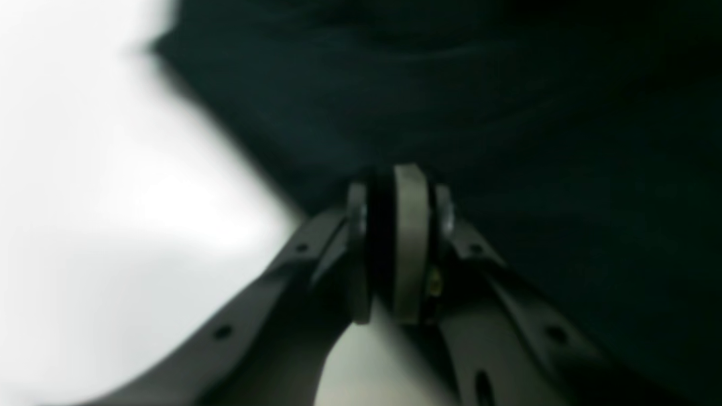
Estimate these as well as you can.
Of the surface at (25, 204) and the black t-shirt at (562, 136), the one with the larger depth is the surface at (25, 204).
The image puts the surface at (117, 35) at a depth of 0.171 meters.
From the lens, the surface at (379, 58) is about 0.152 meters away.
The distance between the lens and the surface at (128, 143) is 0.157 meters.
The image puts the surface at (64, 209) at a depth of 0.157 meters.
The distance from the camera to the surface at (153, 153) is 0.154 meters.
